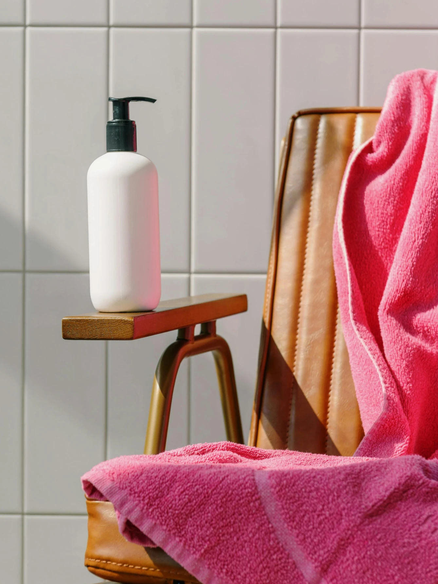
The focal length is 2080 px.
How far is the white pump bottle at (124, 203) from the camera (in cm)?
184.2
